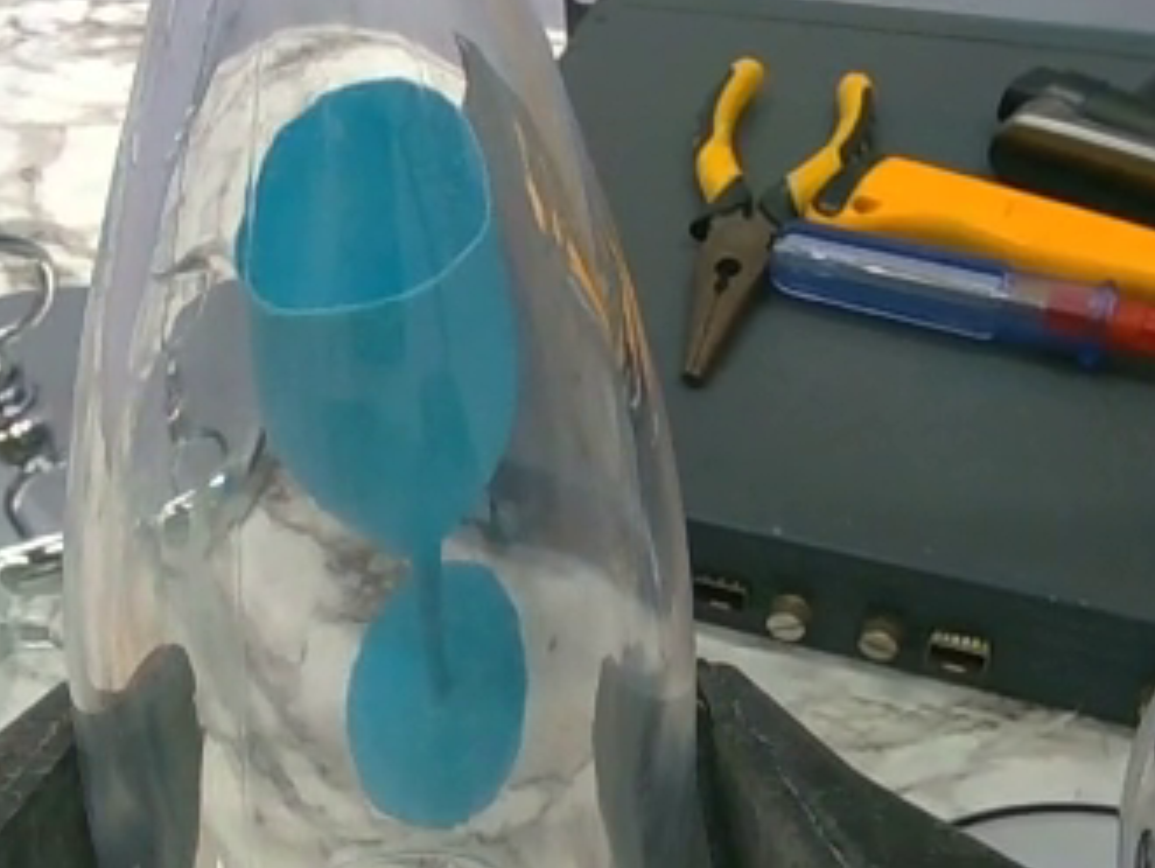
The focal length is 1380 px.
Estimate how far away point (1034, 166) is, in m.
0.430
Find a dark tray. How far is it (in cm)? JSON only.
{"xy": [1048, 512], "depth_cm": 34.8}
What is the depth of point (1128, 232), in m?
0.394
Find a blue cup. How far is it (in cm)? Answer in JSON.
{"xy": [372, 264], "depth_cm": 8.3}
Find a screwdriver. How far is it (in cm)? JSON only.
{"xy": [971, 299], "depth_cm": 38.6}
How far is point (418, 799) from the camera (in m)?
0.097
